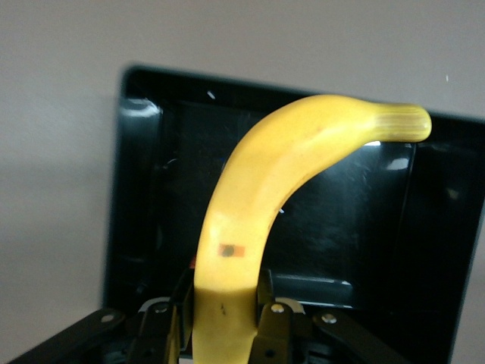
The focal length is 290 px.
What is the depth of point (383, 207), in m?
0.351
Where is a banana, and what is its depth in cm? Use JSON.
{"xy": [257, 196], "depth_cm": 13.1}
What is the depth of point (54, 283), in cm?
34.2
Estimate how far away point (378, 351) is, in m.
0.092
